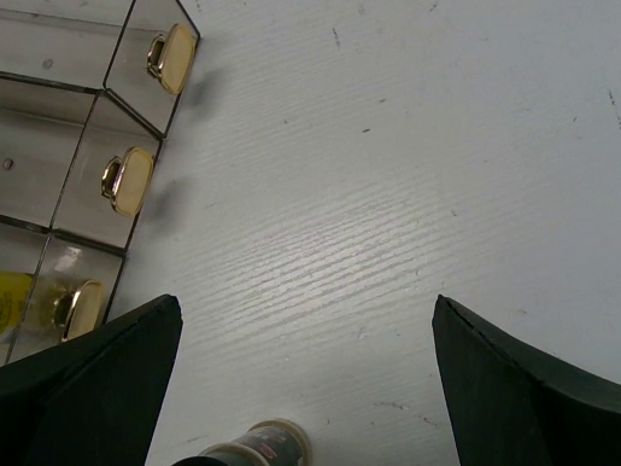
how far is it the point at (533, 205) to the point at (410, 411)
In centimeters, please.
Around 13.3 cm
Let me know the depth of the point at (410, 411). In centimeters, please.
Around 24.9 cm
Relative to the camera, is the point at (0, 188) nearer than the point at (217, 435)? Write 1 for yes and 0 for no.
0
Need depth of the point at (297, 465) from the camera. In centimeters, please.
Around 22.8 cm
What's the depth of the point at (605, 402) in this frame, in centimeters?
Around 6.7 cm
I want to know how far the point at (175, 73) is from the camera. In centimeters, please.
Around 28.7 cm
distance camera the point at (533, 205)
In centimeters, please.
Around 26.1 cm
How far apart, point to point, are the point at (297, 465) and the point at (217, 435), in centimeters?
Around 6.1 cm
